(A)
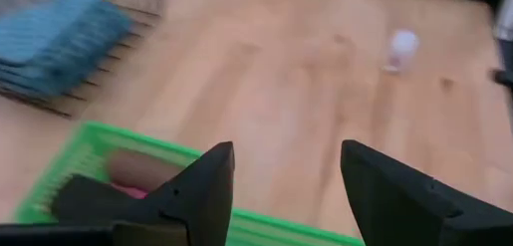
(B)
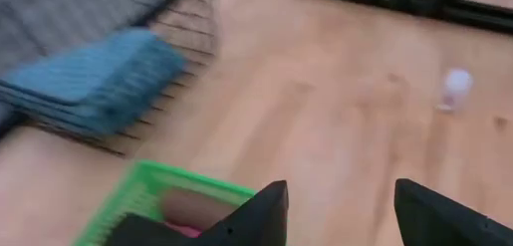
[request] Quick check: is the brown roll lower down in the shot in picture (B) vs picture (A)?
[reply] yes
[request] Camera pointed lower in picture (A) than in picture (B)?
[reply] yes
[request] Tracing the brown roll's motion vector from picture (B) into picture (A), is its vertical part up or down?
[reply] up
